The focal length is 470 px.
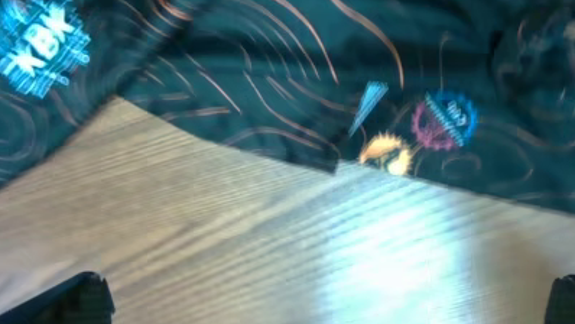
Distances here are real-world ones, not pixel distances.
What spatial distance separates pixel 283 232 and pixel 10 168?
0.220m

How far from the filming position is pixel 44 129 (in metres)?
0.374

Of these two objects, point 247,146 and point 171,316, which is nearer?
point 247,146

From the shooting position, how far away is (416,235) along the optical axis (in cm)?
35.7

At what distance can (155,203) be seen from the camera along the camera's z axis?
38.6 centimetres

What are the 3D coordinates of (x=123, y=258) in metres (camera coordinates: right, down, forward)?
(-0.135, 0.079, 0.410)

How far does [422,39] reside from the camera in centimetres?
29.8

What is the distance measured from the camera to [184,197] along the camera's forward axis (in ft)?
1.246

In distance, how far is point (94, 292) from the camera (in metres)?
0.094

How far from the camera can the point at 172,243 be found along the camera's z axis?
1.302 ft

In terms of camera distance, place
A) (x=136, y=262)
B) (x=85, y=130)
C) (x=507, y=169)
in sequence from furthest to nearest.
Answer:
(x=136, y=262) → (x=85, y=130) → (x=507, y=169)

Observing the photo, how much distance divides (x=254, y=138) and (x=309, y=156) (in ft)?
0.139

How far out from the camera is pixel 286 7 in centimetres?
31.0

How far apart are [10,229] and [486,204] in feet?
1.275

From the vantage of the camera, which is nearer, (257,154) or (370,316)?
(257,154)

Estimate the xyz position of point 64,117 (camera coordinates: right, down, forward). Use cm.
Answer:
(-16.9, -3.4, 37.0)

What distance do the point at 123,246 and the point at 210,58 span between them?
17.9 centimetres

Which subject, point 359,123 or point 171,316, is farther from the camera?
point 171,316

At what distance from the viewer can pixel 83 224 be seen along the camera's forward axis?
1.329 ft

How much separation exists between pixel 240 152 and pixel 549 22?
232mm

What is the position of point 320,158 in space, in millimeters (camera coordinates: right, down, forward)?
(25, -3, 344)

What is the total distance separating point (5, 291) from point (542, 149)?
0.459 meters

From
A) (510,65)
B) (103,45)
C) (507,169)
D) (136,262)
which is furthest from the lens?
(136,262)
